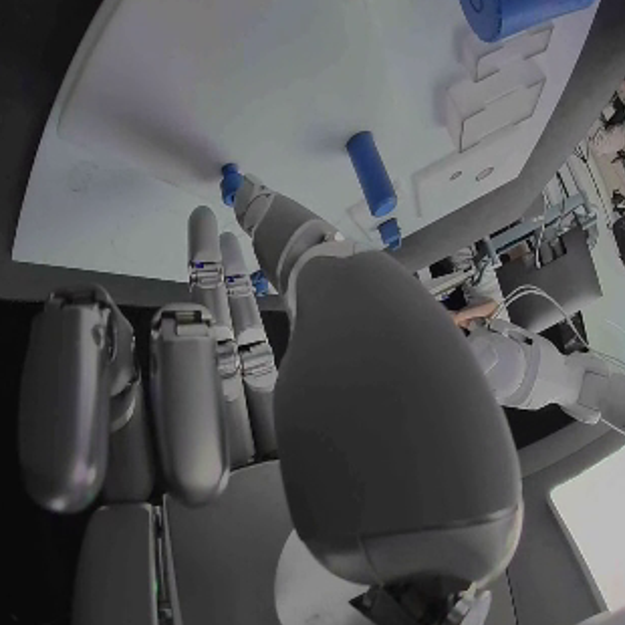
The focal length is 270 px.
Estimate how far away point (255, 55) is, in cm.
8.9
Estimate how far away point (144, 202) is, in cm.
14.3
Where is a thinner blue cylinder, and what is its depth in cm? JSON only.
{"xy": [363, 150], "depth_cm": 13.7}
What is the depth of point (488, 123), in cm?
14.3
